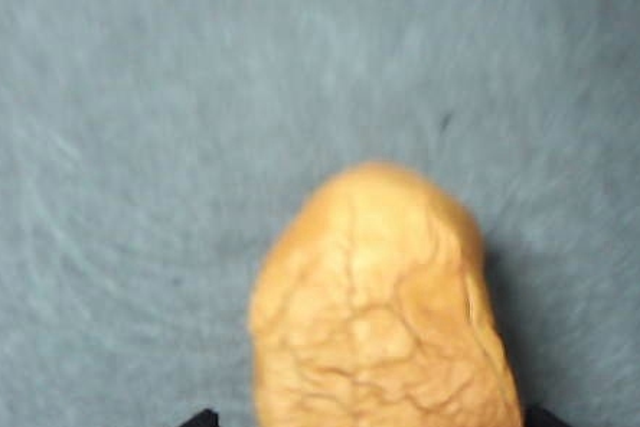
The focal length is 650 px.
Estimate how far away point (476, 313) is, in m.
0.112
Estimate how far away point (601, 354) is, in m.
0.155
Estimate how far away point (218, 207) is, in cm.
16.6
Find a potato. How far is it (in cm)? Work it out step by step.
Position in the image: (388, 391)
Edge pixels: (257, 423), (511, 371)
Size in pixels = sqrt((511 - 257)^2 + (423 - 371)^2) = 259 px
Real size ≈ 4.5 cm
Distance from the camera = focal length * real size / size in pixels = 650 * 4.5 / 259 = 11.3 cm
